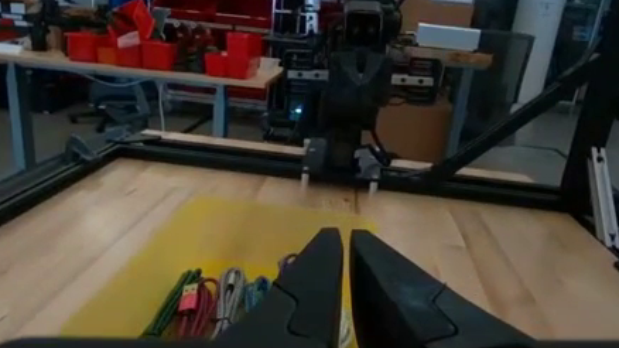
sensor-to-surface at (335, 275) distance: 0.080 m
extra camera distance the surface at (78, 128) compared to the surface at (402, 320): 3.651 m
3D dist the surface at (78, 128) to the surface at (609, 283): 3.936 m
